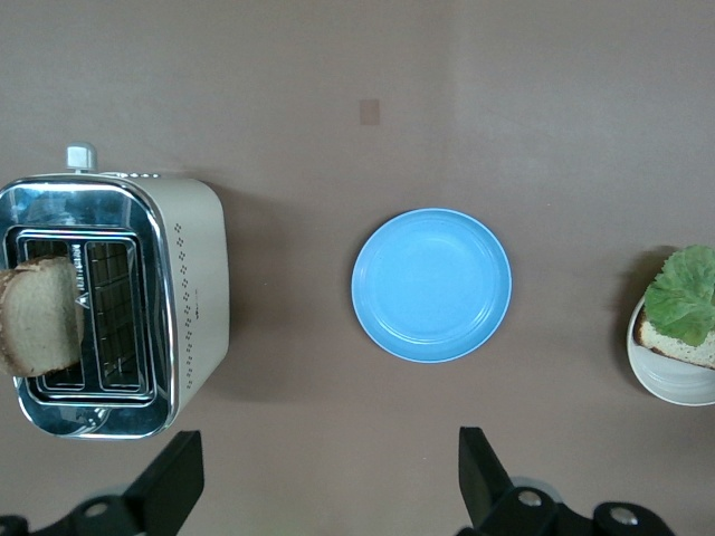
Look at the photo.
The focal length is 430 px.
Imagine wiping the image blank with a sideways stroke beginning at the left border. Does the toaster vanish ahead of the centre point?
Yes.

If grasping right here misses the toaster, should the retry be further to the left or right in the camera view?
Left.

